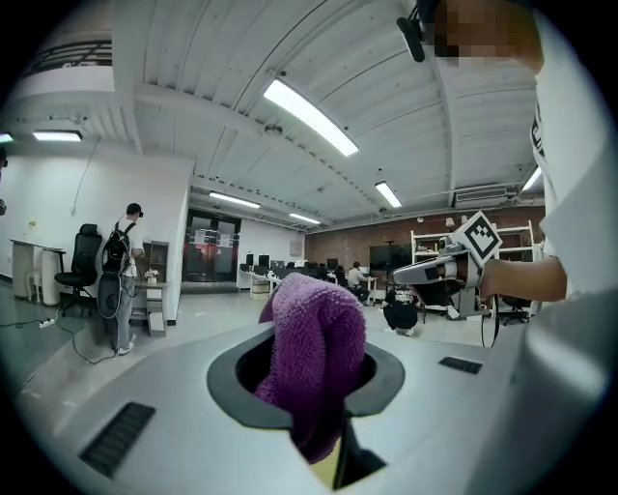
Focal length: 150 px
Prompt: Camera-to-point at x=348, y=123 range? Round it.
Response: about 5 feet

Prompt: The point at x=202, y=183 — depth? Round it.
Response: about 8 feet

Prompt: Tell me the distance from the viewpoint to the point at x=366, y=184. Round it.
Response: about 9 feet

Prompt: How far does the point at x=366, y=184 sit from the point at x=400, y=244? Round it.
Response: about 6 feet

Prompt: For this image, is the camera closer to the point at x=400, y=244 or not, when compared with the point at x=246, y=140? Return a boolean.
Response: false

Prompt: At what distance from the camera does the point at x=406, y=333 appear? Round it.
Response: about 6 feet

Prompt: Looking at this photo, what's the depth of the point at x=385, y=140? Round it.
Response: about 5 feet

